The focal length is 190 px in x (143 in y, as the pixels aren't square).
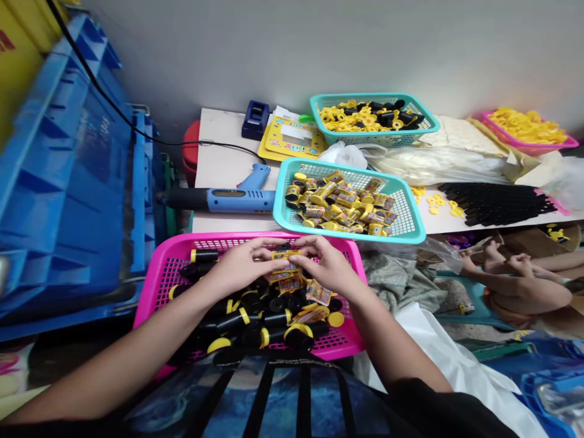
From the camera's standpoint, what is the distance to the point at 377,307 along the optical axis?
0.244m

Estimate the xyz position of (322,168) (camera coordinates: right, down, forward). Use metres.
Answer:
(0.083, -0.173, 0.497)

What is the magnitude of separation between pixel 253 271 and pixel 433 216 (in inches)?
24.47

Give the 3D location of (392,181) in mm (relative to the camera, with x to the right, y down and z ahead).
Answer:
(282, -138, 515)

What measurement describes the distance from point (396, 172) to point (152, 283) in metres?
0.695

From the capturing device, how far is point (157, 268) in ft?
1.030

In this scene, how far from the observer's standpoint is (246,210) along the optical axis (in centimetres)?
42.1

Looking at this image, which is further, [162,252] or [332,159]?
[332,159]

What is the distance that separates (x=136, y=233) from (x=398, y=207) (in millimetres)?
605

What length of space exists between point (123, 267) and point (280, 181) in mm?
362

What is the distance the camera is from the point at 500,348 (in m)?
0.654

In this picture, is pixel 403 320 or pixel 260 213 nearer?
pixel 260 213

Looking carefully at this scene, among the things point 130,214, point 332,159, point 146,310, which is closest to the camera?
point 146,310

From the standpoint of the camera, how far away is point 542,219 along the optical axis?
702 mm

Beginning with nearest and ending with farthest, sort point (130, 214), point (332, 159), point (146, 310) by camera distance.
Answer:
point (146, 310) → point (130, 214) → point (332, 159)

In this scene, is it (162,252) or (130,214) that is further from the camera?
(130,214)

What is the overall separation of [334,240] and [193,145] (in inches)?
20.06

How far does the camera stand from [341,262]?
0.260 metres

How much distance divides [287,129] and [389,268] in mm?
682

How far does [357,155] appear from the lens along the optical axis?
1.737 ft

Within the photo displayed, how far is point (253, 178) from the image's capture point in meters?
0.476

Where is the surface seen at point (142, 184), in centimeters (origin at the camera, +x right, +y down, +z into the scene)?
(-33.0, -10.2, 45.6)

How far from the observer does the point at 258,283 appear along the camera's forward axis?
1.267ft
